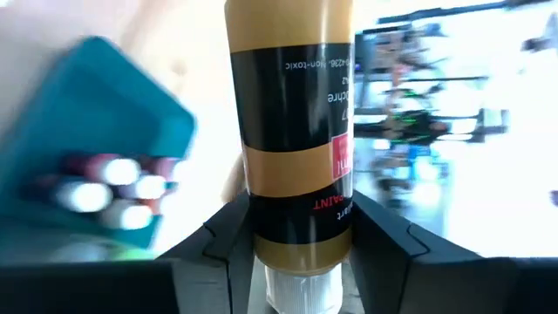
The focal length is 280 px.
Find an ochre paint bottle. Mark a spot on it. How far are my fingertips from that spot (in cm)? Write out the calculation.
Where the fingertips would meet: pixel (305, 203), depth: about 10.9 cm
Ochre paint bottle: pixel (292, 131), depth: about 7.2 cm
Forward = object depth - fingertip depth = 7.2 - 10.9 = -3.7 cm
Right of the fingertips: about -0.7 cm
Down from the fingertips: about -2.4 cm
Total distance = sqrt(forward^2 + right^2 + down^2) = sqrt((-3.7)^2 + (-0.7)^2 + (-2.4)^2) = 4.5 cm
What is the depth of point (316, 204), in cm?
7.8
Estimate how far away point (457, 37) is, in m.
3.444
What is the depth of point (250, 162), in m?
0.082
